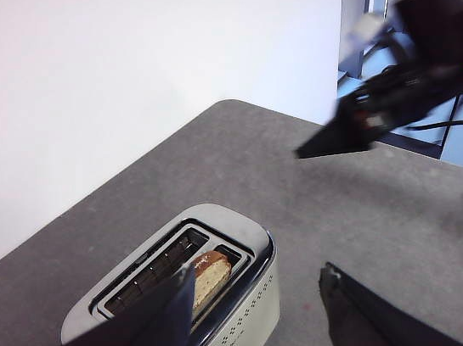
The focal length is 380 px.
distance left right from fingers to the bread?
left 2.0 inches
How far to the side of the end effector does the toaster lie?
left 1.1 inches
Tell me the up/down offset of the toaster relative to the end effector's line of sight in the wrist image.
down 8.3 inches
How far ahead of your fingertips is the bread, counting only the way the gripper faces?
9.9 inches
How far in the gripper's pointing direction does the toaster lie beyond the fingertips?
9.5 inches
